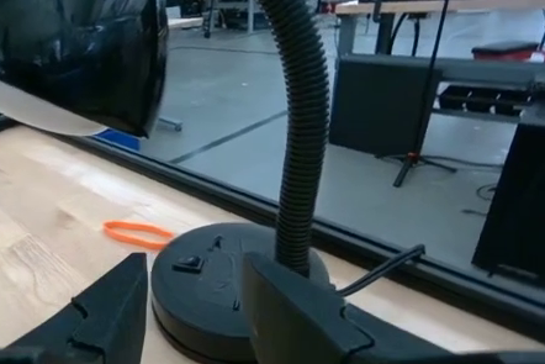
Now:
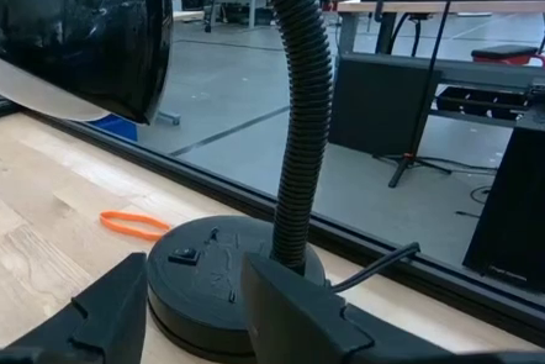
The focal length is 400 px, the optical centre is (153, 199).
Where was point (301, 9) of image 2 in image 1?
[295, 18]
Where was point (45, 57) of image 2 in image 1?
[43, 76]
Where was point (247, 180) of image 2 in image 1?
[250, 184]
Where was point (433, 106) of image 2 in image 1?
[435, 105]
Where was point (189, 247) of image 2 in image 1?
[193, 255]
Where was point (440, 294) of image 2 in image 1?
[447, 296]
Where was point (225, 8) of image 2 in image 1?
[223, 13]
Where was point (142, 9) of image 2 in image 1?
[137, 23]
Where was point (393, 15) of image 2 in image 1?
[392, 15]
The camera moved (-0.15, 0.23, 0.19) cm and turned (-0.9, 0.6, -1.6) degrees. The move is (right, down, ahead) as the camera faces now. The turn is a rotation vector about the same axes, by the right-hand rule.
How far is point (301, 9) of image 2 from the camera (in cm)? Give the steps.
Same point in image 1: (295, 18)
Lens distortion: small
Corrected for the turn = (295, 18) rotated by (0.9, -0.6, 1.6) degrees = (296, 15)
Disparity in y = 15 - 9 = 6 px, too small to triangulate
Estimated depth: about 18.4 cm
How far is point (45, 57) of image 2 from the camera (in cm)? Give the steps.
Same point in image 1: (43, 76)
Lens distortion: small
Corrected for the turn = (43, 76) rotated by (0.9, -0.6, 1.6) degrees = (42, 66)
Disparity in y = 66 - 57 = 9 px, too small to triangulate
Estimated depth: about 14.8 cm
